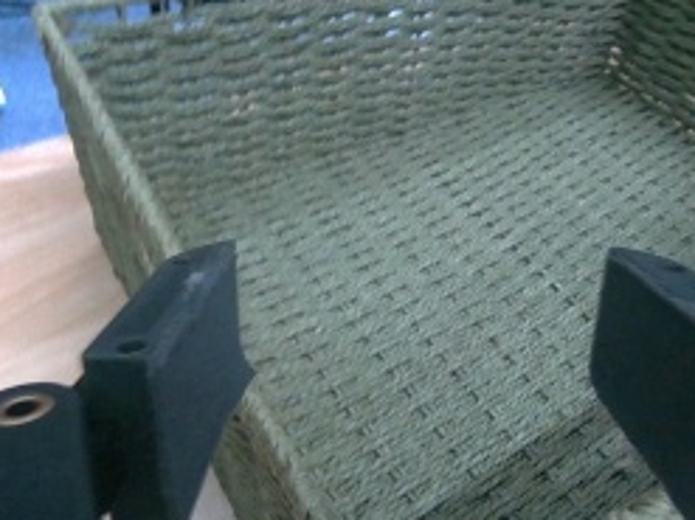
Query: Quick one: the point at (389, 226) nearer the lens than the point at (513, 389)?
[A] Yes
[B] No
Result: [B] No
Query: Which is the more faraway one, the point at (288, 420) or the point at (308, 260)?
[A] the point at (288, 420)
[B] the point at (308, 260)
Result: [B] the point at (308, 260)
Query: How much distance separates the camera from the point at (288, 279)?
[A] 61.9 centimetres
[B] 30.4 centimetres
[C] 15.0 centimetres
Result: [B] 30.4 centimetres
